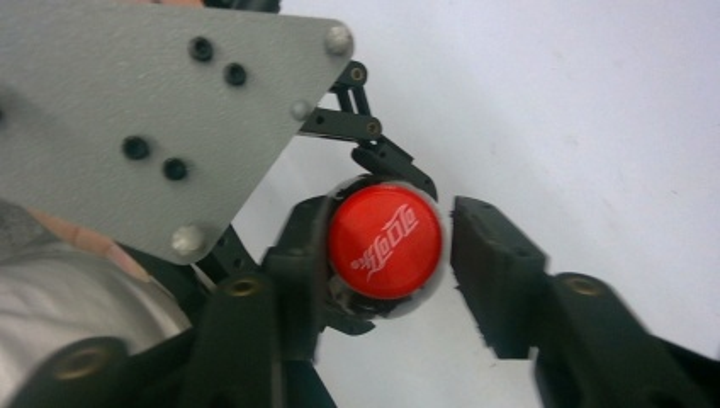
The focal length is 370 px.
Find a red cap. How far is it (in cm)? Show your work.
Location: (386, 230)
Endpoints: (386, 184), (386, 298)
Size in the image = 298 - 184 = 114 px
Physical size ≈ 2.9 cm
Depth = focal length × physical size / size in the image = 370 × 2.9 / 114 = 9.4 cm
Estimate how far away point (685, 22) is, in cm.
31.4
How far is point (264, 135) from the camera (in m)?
0.105
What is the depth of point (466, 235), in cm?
9.5
